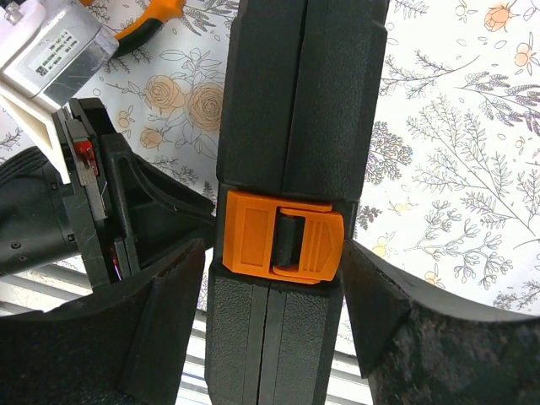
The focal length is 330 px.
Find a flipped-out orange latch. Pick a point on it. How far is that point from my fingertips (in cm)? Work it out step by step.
Where the fingertips would meet: pixel (271, 247), depth ≈ 14.9 cm
Flipped-out orange latch: pixel (251, 213), depth ≈ 14.5 cm
Forward = object depth - fingertip depth = 14.5 - 14.9 = -0.4 cm
Right of the fingertips ≈ -0.9 cm
Down from the fingertips ≈ -1.6 cm
Distance = sqrt(forward^2 + right^2 + down^2) = sqrt((-0.4)^2 + (-0.9)^2 + (-1.6)^2) = 1.9 cm
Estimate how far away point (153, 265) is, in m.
0.110
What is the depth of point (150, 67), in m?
0.268
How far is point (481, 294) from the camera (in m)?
0.306
